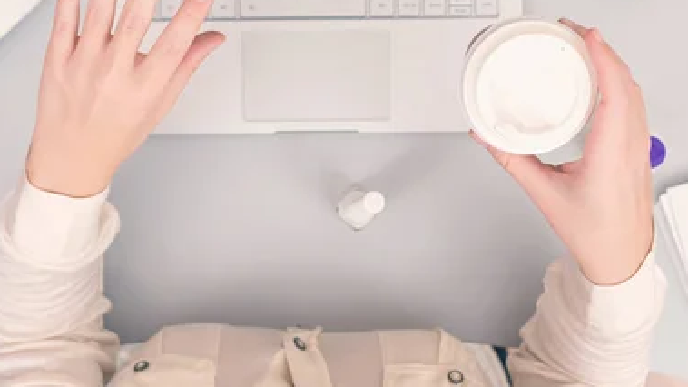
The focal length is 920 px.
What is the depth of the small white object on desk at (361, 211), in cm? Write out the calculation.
Edges: (345, 224), (378, 191)
Physical size ≈ 4.4 cm
Size in pixels = sqrt((378 - 345)^2 + (224 - 191)^2) = 47 px
Distance = focal length * physical size / size in pixels = 920 * 4.4 / 47 = 86.1 cm
